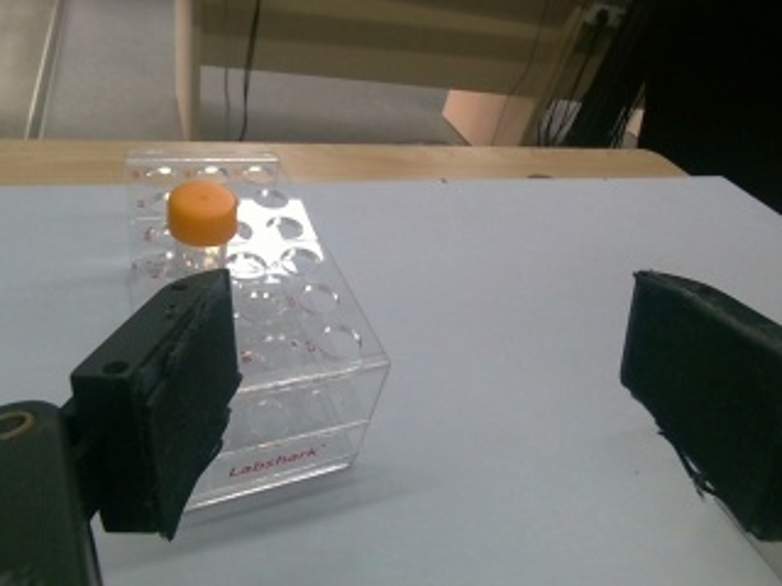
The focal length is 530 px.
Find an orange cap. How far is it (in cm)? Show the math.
Position in the image: (201, 201)
Edges: (167, 213), (235, 213)
Apparent size = 235 − 167 = 68 px
Real size ≈ 2.0 cm
Distance = focal length × real size ÷ apparent size = 530 × 2.0 ÷ 68 = 15.6 cm
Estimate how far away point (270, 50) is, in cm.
143.9
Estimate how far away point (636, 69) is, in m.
1.43
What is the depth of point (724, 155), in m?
1.24
